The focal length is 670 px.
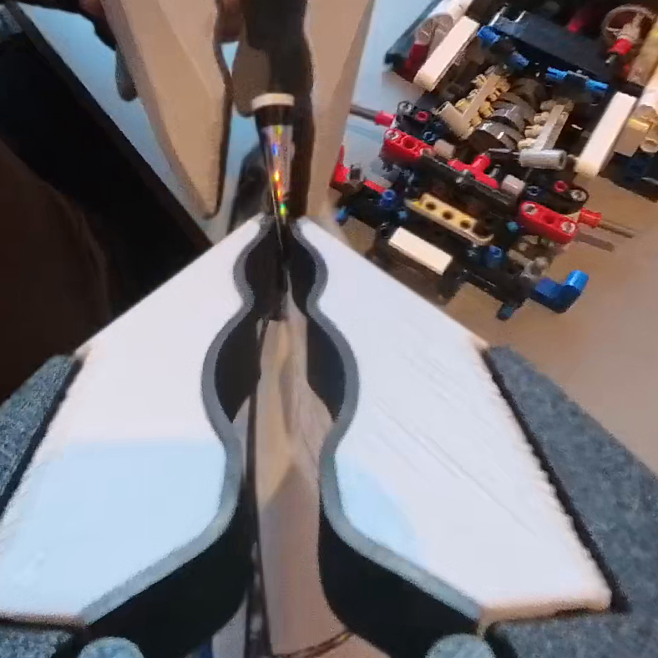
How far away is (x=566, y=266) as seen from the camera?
29.4 cm

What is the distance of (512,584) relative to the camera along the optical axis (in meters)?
0.069

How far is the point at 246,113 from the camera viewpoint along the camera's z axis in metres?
0.191

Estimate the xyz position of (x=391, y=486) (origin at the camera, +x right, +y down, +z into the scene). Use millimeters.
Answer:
(7, 17, 78)

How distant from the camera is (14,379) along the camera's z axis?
0.267m

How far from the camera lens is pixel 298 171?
0.153m

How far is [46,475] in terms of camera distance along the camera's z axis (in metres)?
0.076

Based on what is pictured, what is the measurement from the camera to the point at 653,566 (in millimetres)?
72

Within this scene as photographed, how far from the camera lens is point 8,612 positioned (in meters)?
0.063

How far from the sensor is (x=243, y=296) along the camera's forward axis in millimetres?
108
